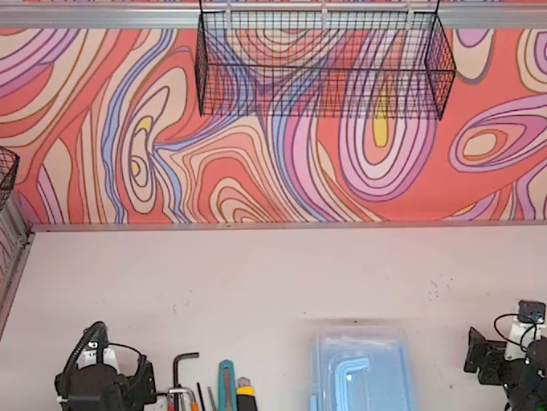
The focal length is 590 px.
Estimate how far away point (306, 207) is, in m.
1.257
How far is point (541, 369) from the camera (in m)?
0.759
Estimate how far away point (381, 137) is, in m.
1.136
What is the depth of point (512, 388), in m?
0.852
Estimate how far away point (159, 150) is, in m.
1.142
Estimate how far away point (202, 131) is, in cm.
111.5
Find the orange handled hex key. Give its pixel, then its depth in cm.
(192, 401), 97.1 cm
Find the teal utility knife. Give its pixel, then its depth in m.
(227, 384), 0.984 m
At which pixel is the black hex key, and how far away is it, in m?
(177, 359), 1.029 m
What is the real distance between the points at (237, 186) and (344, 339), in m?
0.433
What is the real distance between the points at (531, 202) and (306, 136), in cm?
51.7
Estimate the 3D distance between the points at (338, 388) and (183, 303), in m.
0.388
